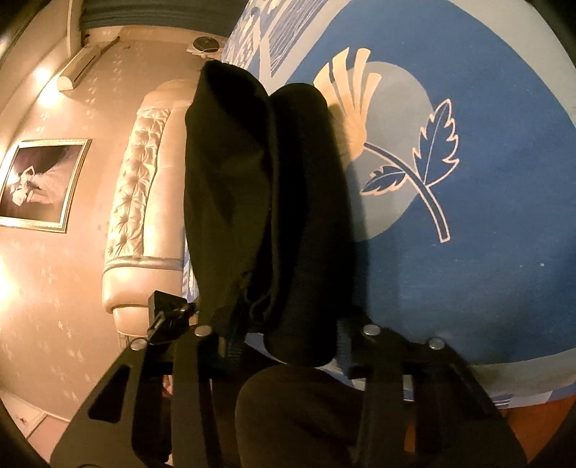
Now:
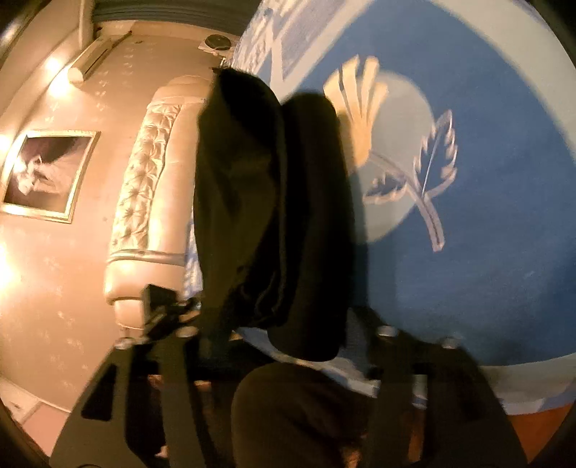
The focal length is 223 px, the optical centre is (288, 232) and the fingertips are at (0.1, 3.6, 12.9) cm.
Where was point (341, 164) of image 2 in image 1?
[335, 158]
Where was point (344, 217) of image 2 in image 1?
[344, 214]
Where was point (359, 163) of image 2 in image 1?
[354, 157]
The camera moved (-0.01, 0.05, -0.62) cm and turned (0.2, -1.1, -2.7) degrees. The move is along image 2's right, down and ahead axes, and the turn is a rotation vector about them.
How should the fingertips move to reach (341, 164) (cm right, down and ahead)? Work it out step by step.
In image 1: (335, 158)
Lens distortion: small
With the camera's turn undone = (335, 158) rotated by (-0.2, 1.1, 2.7) degrees = (343, 161)
Parallax in y = 161 - 164 = -3 px, too small to triangulate
Depth by eye ≈ 12.9 cm
Right of the camera ≈ 3.2 cm
Down from the camera ≈ -4.1 cm
Offset = (right, down, depth) - fingertips = (3.2, -4.1, 12.9) - (0.1, 3.6, 12.9) = (3.1, -7.7, 0.0) cm
If I closed now, would that point be between the fingertips? no
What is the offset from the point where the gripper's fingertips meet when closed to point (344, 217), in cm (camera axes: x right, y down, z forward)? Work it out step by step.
In image 1: (344, 214)
Lens distortion: small
With the camera's turn undone = (344, 214) rotated by (-0.2, 1.1, 2.7) degrees = (349, 217)
Parallax in x = 349 - 344 = 5 px, too small to triangulate
Depth by eye ≈ 12.1 cm
Right of the camera = (x - centre x) × depth / focal length = (344 - 288) × 12.1 / 223 = 3.0 cm
Down from the camera = (y - centre y) × depth / focal length = (217 - 232) × 12.1 / 223 = -0.8 cm
Offset = (right, down, depth) - fingertips = (3.0, -0.8, 12.1) - (0.1, 3.6, 12.9) = (2.9, -4.4, -0.8) cm
If I closed now, would that point be between the fingertips? no
